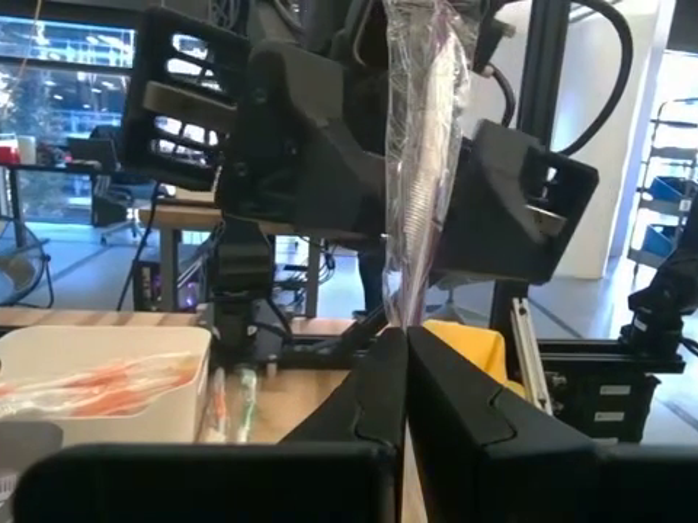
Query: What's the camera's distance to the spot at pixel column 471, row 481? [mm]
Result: 62 mm.
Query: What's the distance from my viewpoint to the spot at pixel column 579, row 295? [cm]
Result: 373.0 cm.
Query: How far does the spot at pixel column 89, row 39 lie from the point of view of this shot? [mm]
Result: 3894 mm.
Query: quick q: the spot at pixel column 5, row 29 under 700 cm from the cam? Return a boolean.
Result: True
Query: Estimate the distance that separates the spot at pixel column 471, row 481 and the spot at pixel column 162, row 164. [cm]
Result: 15.7 cm.
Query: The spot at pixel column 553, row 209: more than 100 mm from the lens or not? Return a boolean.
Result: True
